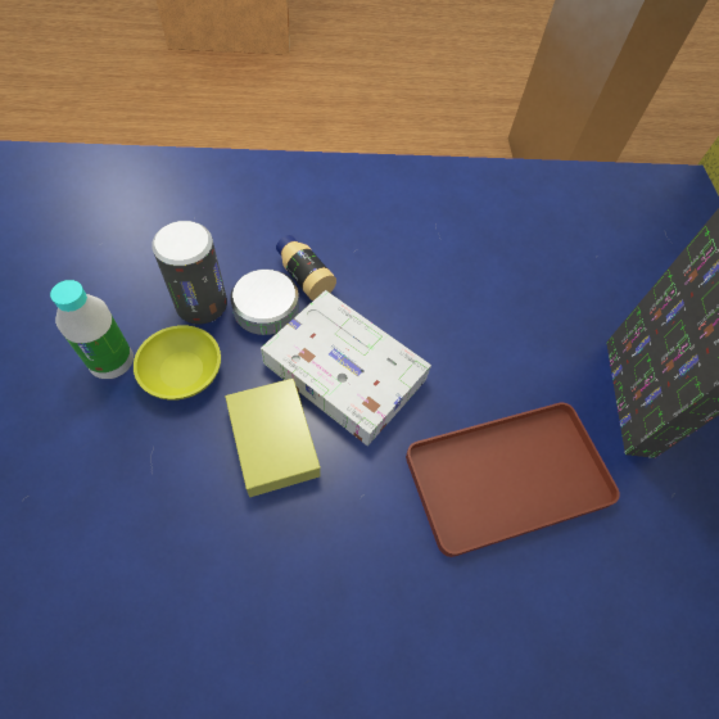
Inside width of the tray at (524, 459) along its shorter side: 12.2 cm
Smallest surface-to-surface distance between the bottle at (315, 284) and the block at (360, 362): 1.4 cm
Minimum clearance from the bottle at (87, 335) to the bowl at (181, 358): 1.2 cm
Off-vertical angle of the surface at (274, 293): 90 deg
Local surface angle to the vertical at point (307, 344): 90 deg
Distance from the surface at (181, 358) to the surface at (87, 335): 11.7 cm
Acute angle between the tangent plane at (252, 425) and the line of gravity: 90 deg
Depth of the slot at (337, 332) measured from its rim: 0.3 cm
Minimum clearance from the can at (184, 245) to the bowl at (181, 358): 1.7 cm
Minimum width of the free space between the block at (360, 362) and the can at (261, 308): 1.2 cm
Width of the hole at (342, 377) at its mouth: 1.3 cm
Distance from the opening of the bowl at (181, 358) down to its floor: 2.2 cm
